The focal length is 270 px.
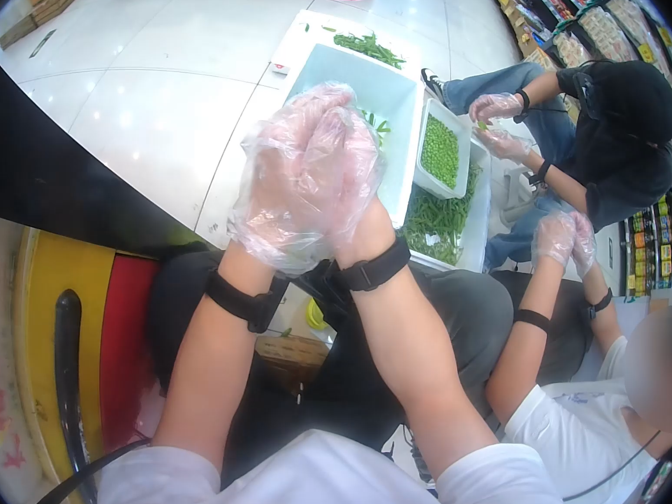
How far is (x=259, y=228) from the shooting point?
185 mm

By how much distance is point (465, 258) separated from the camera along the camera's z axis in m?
0.836

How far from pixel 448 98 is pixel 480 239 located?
0.578 metres

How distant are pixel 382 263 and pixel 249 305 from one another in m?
0.119

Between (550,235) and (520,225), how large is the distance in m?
0.376

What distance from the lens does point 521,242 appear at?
64.8cm

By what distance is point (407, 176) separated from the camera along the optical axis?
0.610 meters

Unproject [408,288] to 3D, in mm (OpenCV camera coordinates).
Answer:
(65, 33, 234)

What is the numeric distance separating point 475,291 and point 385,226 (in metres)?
0.225

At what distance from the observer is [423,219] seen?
859mm

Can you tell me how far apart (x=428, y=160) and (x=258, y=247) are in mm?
702

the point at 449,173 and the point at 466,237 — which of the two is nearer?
the point at 449,173

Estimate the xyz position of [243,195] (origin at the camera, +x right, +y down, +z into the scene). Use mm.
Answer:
(-68, -42, 185)

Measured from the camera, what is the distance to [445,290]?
38.5cm

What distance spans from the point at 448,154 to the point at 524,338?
24.87 inches

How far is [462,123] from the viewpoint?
2.505 feet

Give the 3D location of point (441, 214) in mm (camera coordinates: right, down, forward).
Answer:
(367, -131, 871)

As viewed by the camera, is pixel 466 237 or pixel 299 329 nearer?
pixel 299 329

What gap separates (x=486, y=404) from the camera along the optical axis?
0.341 m

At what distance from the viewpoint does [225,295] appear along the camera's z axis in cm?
20.7
